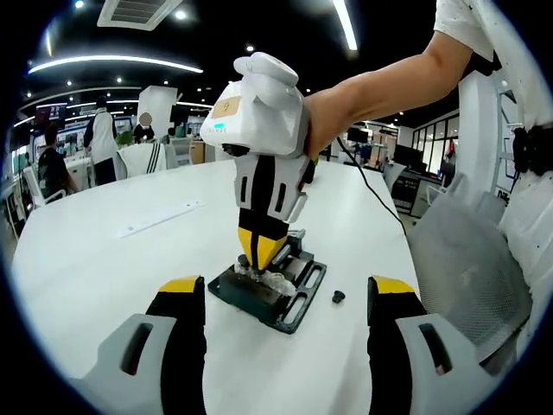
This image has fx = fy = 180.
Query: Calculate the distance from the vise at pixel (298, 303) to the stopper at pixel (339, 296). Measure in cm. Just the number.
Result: 6.0
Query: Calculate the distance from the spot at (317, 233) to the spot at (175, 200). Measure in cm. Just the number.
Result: 45.9
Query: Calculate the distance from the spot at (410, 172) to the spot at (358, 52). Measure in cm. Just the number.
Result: 245.5
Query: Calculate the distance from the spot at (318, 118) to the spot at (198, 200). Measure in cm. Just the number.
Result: 51.4
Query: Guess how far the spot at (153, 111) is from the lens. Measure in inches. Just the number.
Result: 151.8
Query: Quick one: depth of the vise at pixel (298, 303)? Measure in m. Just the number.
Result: 0.228
